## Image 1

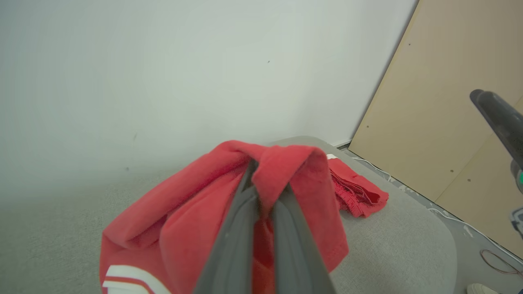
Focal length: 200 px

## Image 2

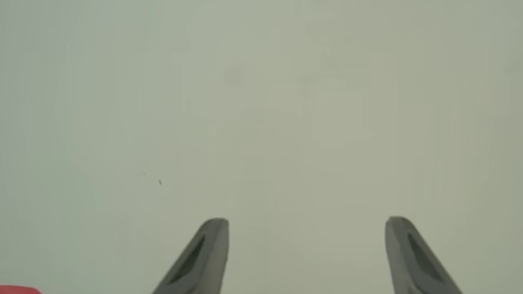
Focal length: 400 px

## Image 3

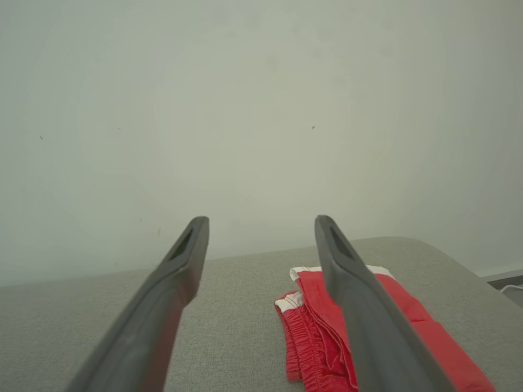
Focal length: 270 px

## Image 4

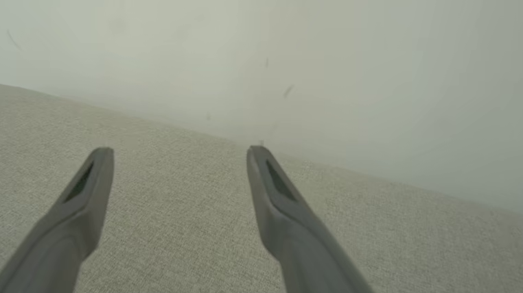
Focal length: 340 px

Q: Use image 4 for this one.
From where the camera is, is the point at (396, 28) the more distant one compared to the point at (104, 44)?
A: no
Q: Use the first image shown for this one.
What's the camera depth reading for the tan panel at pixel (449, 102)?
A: Somewhere near 1036 mm.
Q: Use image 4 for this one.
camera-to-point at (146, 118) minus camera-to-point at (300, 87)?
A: Looks like 106 mm.
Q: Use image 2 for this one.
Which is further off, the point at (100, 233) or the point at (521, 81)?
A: The point at (100, 233) is further away.
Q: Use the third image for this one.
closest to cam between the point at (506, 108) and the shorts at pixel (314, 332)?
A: The shorts at pixel (314, 332), I think.
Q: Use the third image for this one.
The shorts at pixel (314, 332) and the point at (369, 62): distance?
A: Close to 532 mm.
